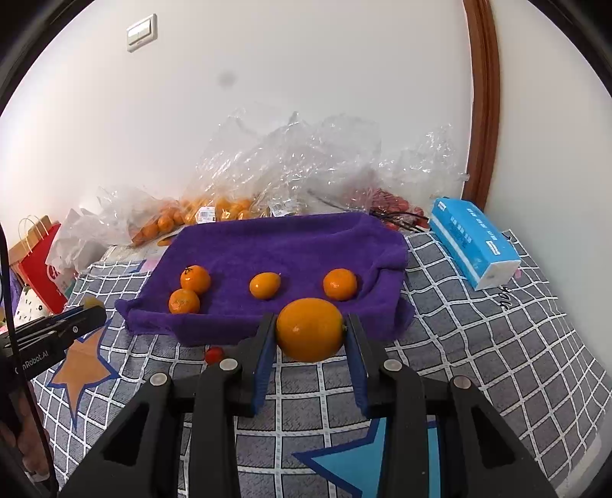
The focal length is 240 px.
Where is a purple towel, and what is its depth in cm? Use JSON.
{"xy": [300, 248], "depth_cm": 36.6}
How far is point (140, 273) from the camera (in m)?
0.36
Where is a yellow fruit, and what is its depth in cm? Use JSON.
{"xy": [309, 325], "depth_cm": 10.4}
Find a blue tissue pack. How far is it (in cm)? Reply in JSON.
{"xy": [485, 256], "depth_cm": 24.2}
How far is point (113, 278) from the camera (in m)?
0.35
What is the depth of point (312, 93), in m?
0.40
